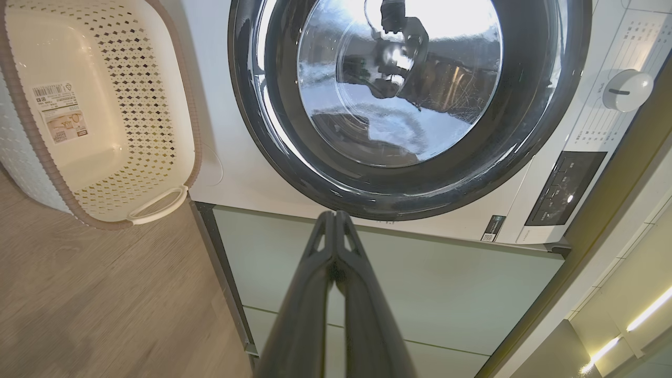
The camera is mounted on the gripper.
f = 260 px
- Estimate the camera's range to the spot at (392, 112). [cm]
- approximately 43 centimeters
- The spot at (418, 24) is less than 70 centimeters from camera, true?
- yes
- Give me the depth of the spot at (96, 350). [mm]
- approximately 438 millimeters
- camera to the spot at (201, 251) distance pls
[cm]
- approximately 73 centimeters
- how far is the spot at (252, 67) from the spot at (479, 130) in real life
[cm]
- approximately 36 centimeters
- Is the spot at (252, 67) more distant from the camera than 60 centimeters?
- no
